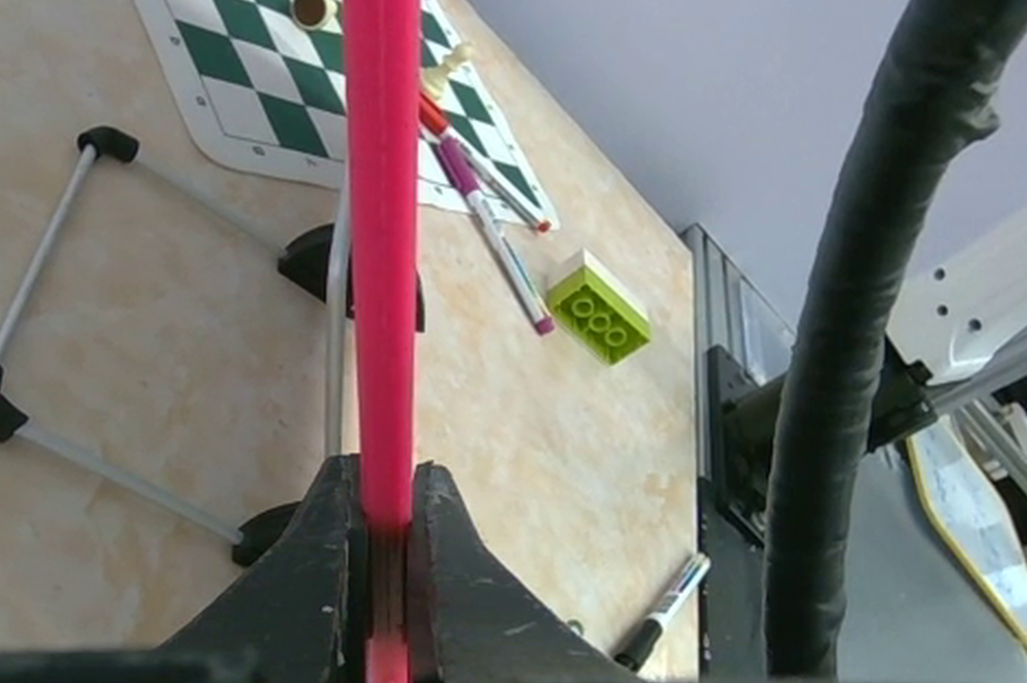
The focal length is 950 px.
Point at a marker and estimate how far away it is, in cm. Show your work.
Position in the image: (449, 147)
Edges: (443, 138), (544, 334)
Size in pixels = √((544 − 443)² + (334 − 138)²) = 220 px
Real size ≈ 14.3 cm
Depth = focal length × real size ÷ size in pixels = 950 × 14.3 ÷ 220 = 61.8 cm
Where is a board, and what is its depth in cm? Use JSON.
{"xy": [250, 68], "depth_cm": 49.6}
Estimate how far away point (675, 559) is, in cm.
54.6
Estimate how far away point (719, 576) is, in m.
0.57
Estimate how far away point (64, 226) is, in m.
0.34
